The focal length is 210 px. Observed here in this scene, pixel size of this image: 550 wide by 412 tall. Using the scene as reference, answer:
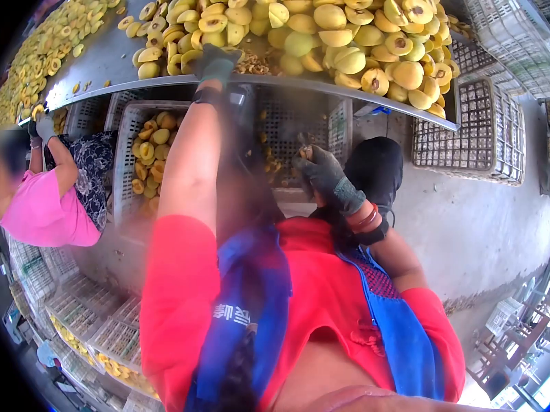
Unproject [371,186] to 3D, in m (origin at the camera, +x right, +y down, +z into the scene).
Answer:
(0.226, -0.046, 0.460)

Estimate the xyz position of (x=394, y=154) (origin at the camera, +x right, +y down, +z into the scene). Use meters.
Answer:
(0.272, -0.119, 0.417)

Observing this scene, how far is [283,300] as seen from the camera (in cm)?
21.3

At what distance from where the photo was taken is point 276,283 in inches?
9.00

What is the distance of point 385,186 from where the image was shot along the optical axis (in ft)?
1.418

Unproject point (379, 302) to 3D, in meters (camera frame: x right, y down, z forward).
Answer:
(0.130, 0.127, 0.229)

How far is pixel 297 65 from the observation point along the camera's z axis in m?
0.429

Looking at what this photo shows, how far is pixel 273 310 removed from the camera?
0.200 meters

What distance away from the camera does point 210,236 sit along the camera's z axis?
0.244 meters

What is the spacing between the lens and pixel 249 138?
0.815m

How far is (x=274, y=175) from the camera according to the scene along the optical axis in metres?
0.884

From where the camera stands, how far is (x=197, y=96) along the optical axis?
323 mm
